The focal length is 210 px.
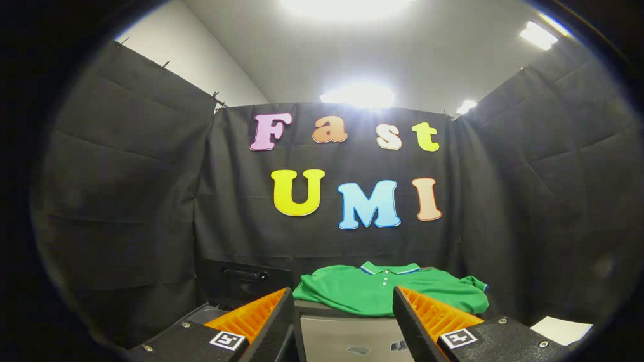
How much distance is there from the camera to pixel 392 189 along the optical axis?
1.15 m

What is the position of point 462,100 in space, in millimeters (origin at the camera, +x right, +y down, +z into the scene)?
(2156, -1586, 2547)

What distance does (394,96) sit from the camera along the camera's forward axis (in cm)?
282.2

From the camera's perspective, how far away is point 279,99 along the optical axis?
3.06 meters

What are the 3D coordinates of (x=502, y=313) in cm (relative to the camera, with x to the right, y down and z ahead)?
(84.2, 69.9, 48.2)

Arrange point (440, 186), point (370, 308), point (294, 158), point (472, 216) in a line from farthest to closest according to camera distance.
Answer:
point (294, 158) > point (440, 186) > point (472, 216) > point (370, 308)

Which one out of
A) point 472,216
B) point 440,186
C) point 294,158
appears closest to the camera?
point 472,216

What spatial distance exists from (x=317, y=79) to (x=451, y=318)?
3068mm

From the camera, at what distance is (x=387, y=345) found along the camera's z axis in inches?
11.02

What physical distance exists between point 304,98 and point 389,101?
131.4cm

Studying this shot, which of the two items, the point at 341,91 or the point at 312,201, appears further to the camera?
the point at 341,91

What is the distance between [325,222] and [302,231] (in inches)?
5.71

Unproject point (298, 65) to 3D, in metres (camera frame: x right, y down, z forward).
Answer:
(-0.355, -1.729, 2.301)

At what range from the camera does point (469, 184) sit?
100.9 cm

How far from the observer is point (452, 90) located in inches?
94.06

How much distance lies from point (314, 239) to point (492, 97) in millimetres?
1483

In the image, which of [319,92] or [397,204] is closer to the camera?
[397,204]

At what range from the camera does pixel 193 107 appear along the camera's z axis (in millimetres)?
1155

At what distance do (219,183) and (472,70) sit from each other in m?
3.17

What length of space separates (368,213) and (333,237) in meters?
0.25

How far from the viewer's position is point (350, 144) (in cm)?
130.7

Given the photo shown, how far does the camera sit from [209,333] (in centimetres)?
5.8

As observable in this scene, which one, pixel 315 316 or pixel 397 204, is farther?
pixel 397 204
